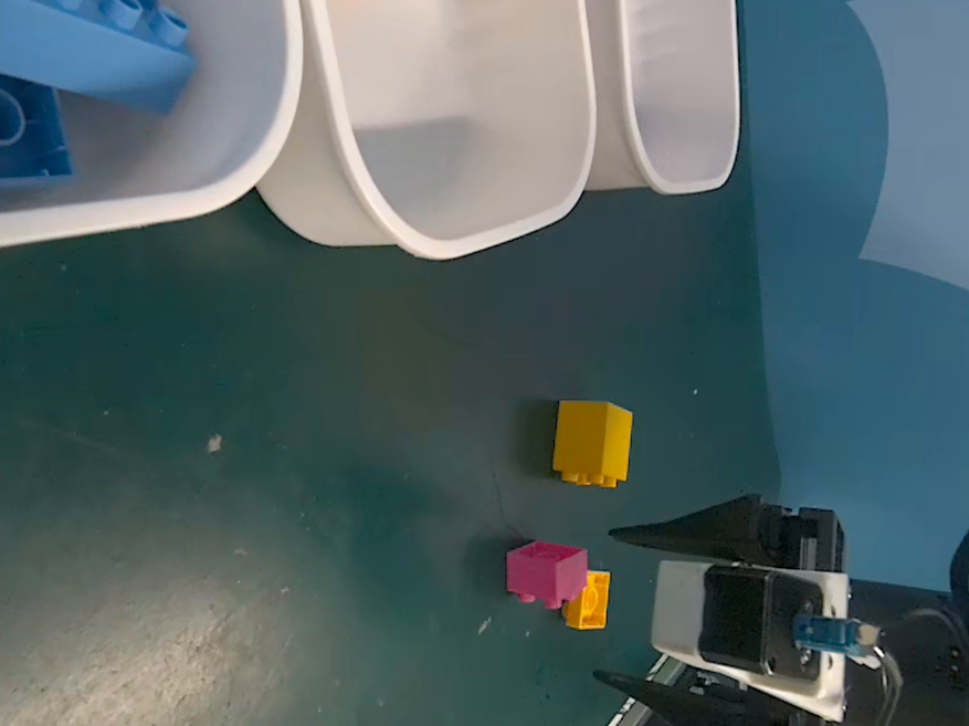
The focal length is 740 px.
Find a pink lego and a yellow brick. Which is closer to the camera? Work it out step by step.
Pink lego: pixel (550, 571), depth ≈ 38.0 cm
Yellow brick: pixel (594, 429), depth ≈ 41.8 cm
Depths: 38.0 < 41.8
Answer: pink lego
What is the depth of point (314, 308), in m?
0.29
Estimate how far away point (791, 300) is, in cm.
71.5
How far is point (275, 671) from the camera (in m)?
0.28
